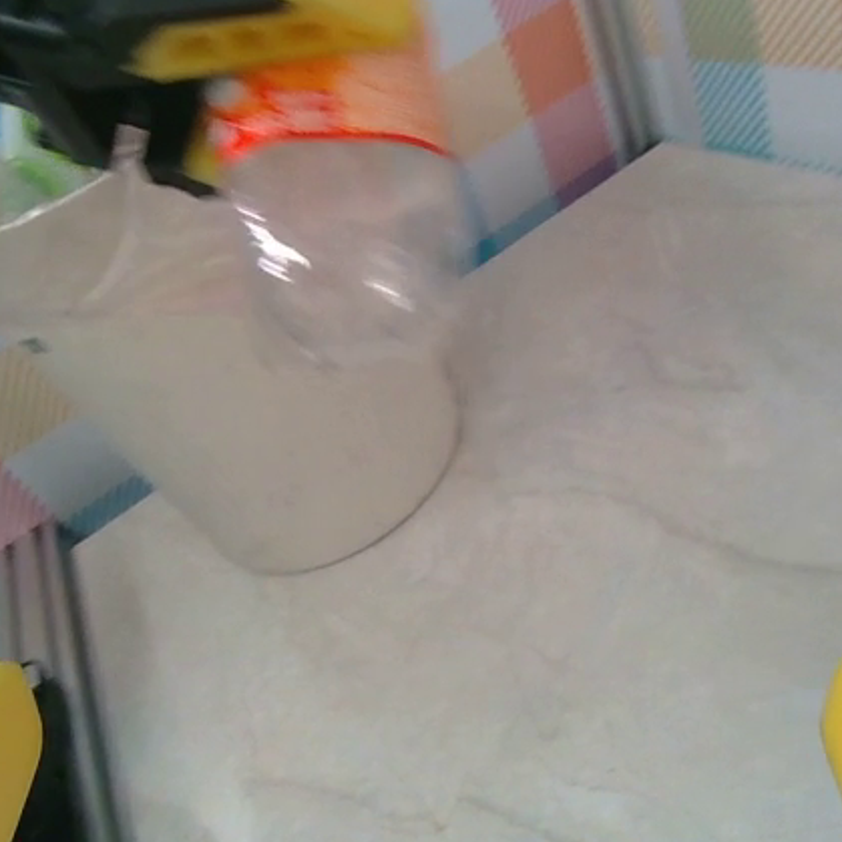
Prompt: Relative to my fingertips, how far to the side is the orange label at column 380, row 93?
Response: Left: 0.4in

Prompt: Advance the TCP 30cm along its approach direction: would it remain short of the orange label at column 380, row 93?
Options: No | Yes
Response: No

